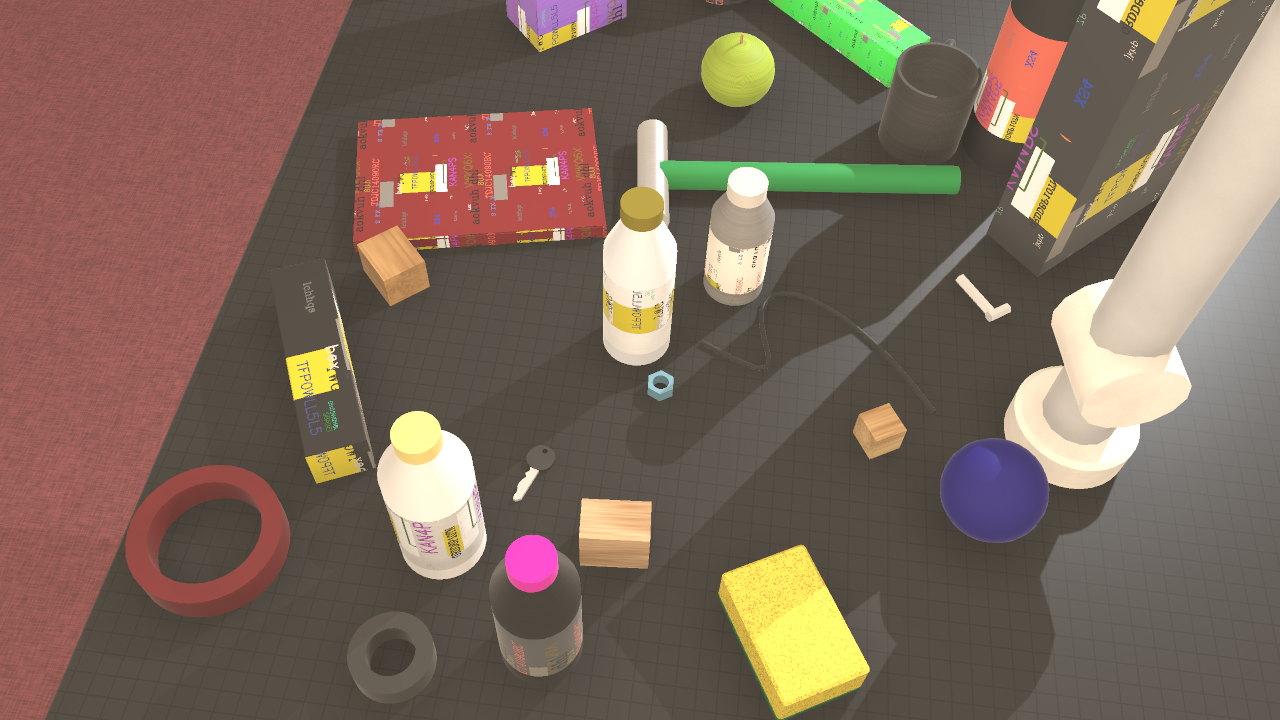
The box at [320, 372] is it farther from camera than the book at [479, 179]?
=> No.
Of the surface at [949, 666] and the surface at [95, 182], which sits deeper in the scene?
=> The surface at [95, 182].
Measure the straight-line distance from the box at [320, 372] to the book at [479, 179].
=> 9.6 inches.
